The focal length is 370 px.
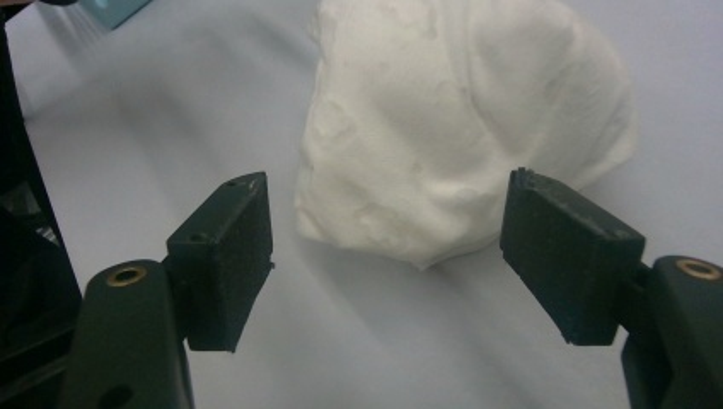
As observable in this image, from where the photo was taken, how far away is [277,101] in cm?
23.5

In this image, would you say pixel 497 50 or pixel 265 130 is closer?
pixel 497 50

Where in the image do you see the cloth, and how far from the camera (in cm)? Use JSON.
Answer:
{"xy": [461, 128], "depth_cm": 11.7}

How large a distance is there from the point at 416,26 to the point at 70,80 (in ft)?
1.101

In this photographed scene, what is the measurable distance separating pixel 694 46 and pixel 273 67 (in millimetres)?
229

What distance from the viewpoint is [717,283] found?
0.063 m

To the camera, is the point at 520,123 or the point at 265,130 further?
the point at 265,130

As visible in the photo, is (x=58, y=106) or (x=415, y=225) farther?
(x=58, y=106)

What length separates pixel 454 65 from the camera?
0.114 m

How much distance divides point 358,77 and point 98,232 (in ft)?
0.666

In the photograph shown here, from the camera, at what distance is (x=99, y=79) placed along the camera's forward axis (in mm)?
304

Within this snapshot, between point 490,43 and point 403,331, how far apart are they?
0.369 ft

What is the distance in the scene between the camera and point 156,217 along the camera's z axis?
0.722 ft

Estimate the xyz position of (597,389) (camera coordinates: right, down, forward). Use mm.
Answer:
(82, 64, 128)

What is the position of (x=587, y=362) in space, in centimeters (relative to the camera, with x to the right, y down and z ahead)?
(8.1, 5.7, 13.2)

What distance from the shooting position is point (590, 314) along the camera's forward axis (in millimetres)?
73

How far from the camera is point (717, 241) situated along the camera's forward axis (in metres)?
0.137

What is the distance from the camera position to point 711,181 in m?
0.146
